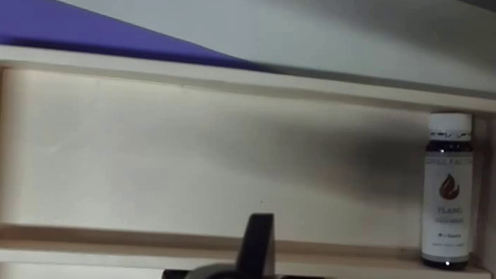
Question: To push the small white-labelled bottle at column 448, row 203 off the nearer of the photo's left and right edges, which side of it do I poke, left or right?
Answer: Left

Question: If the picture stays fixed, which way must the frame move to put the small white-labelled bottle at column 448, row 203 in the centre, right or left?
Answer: Right

